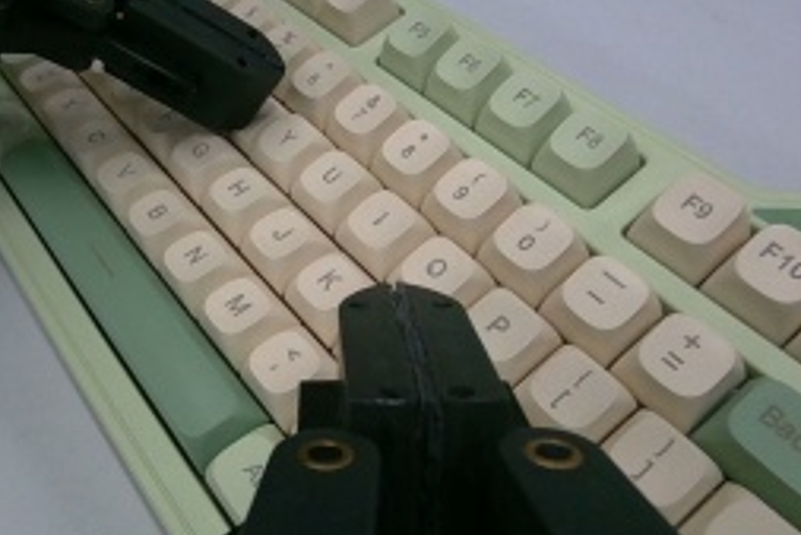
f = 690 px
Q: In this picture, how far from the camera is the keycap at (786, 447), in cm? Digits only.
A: 11.6
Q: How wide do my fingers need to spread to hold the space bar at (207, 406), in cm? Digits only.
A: 1.7
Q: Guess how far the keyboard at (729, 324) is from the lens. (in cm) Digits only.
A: 13.5
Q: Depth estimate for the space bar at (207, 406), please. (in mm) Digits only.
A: 140
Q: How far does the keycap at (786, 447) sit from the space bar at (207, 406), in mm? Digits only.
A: 105
